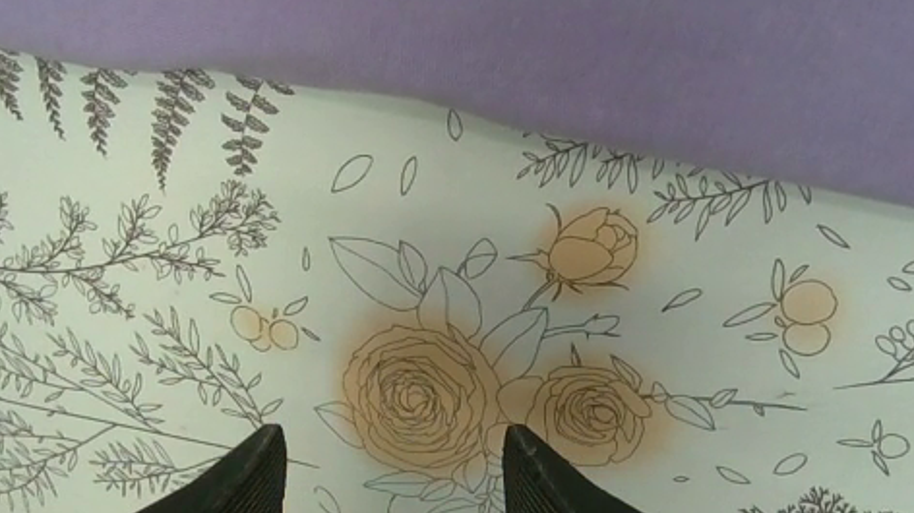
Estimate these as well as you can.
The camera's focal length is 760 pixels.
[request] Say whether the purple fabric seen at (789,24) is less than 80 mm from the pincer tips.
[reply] no
